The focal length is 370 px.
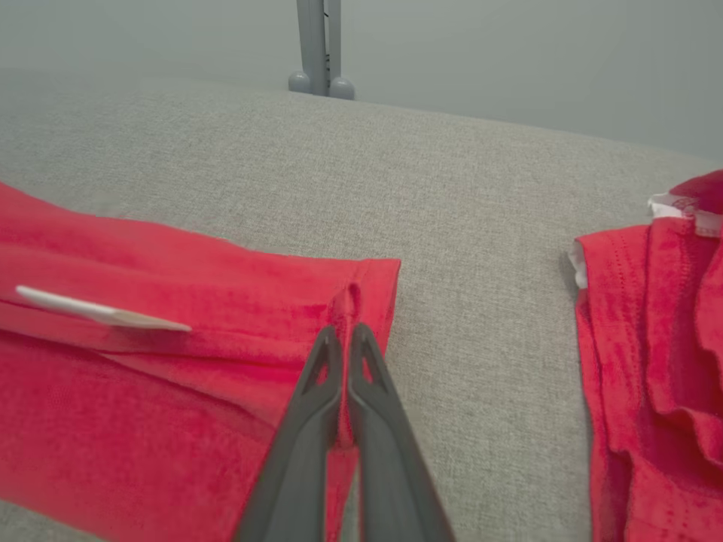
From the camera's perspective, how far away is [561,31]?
0.481 metres

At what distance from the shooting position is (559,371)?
0.155 m

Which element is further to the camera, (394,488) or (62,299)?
(62,299)

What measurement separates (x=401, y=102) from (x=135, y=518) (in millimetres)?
602

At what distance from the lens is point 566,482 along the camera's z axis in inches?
5.04

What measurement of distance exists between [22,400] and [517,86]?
24.00 inches

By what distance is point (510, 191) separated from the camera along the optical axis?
23.3 cm

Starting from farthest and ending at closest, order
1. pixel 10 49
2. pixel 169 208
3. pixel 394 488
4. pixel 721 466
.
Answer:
pixel 10 49
pixel 169 208
pixel 721 466
pixel 394 488

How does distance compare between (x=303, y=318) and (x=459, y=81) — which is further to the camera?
(x=459, y=81)

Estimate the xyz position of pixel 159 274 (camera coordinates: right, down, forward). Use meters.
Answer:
(-0.085, 0.001, 0.151)

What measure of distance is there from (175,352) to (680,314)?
19.8 cm

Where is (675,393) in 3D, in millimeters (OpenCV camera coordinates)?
(112, 44, 134)

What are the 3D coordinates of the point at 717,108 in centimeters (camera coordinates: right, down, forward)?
(45.0, -20.5, 49.4)

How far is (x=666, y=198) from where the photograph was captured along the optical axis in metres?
0.186

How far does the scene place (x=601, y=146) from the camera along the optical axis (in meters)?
0.294

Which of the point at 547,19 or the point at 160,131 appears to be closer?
the point at 160,131

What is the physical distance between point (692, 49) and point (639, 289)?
0.481 metres

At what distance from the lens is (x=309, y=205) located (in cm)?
21.0

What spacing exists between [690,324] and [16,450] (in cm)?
25.2

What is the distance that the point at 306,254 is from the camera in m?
0.184

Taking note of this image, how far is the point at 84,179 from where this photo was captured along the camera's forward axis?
0.213 meters

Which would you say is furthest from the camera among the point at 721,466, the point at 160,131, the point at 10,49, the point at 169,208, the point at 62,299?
the point at 10,49

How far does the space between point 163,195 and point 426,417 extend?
0.602 ft
